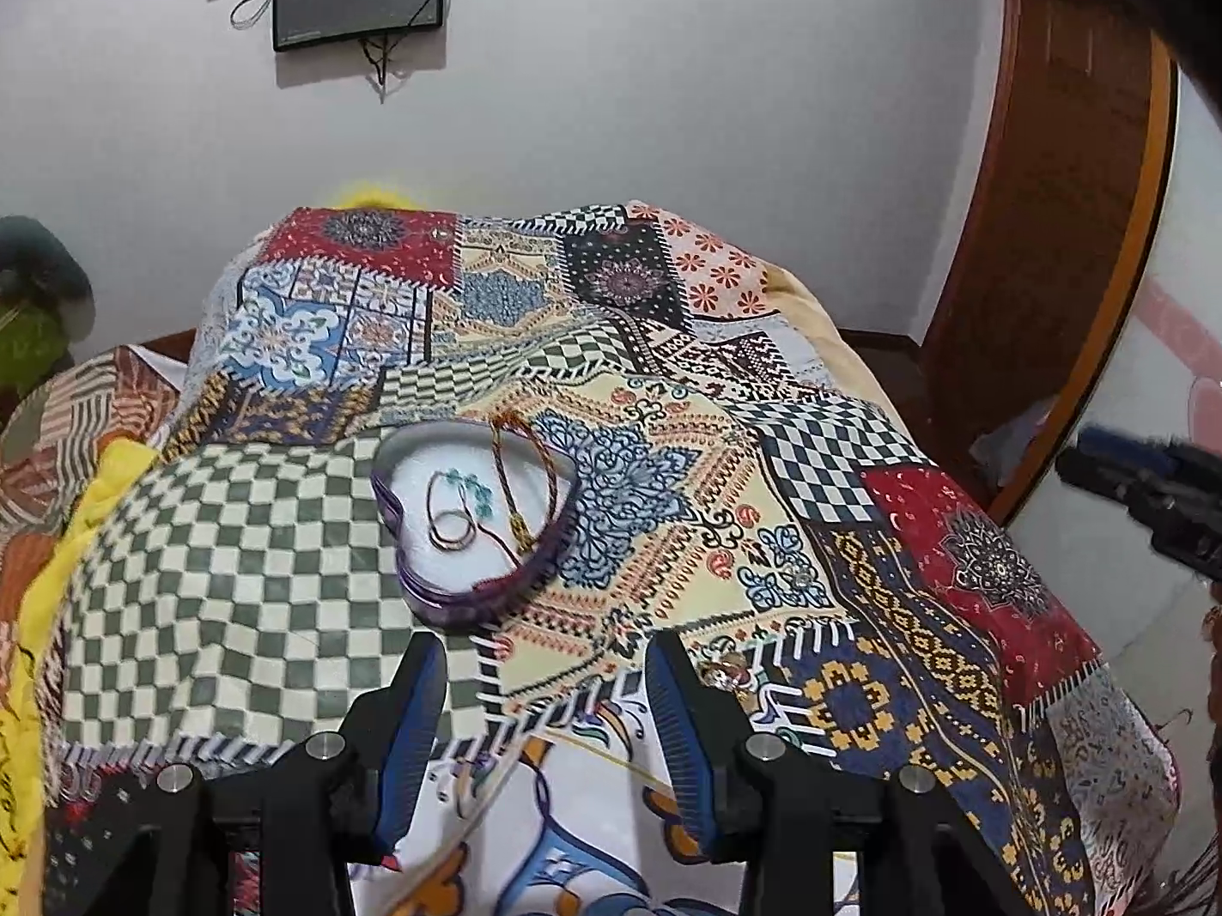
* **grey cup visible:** no
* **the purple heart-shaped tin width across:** 9 centimeters
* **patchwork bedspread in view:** yes
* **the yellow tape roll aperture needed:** not in frame
